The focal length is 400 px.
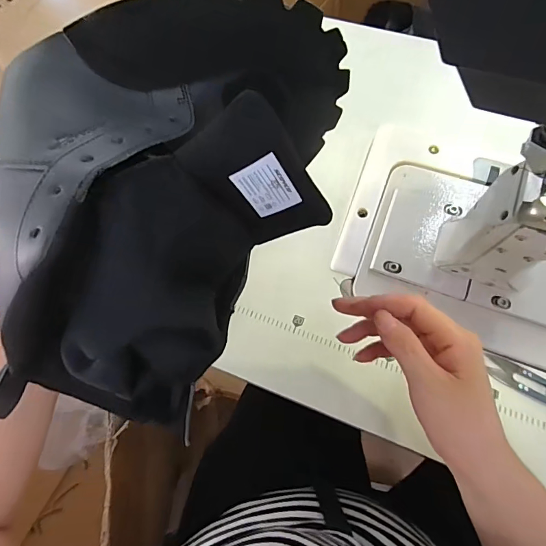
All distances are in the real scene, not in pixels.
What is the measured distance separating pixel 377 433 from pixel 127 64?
0.365 m

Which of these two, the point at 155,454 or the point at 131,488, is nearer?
the point at 131,488

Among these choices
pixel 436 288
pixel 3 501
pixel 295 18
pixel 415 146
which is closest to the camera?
pixel 295 18

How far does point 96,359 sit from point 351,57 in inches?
17.89

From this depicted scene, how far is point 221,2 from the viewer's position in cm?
24.1

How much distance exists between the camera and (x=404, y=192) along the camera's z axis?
441mm

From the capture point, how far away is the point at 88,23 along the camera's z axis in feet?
0.811

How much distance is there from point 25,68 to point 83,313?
0.166 meters

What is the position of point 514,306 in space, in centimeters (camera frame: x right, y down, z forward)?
(24.2, 3.3, 38.8)

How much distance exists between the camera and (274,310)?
43.3 centimetres

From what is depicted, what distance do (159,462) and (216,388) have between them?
0.892 feet

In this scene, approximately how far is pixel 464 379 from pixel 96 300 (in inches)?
8.79

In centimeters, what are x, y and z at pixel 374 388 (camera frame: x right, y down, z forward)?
(9.9, 11.0, 39.1)

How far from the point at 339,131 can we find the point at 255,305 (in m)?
0.249

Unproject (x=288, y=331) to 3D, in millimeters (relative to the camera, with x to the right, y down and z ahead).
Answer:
(17, 60, 427)

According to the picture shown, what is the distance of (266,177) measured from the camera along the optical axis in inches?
8.65

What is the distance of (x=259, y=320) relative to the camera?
0.430 metres

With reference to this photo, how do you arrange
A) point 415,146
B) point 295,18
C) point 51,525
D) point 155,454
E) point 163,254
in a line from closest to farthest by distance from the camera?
point 163,254 → point 295,18 → point 415,146 → point 155,454 → point 51,525

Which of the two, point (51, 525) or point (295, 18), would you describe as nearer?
point (295, 18)

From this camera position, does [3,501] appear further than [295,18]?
Yes

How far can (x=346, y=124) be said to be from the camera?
0.493 metres

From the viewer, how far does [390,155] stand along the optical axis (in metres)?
0.460

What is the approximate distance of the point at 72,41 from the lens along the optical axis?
10.00 inches
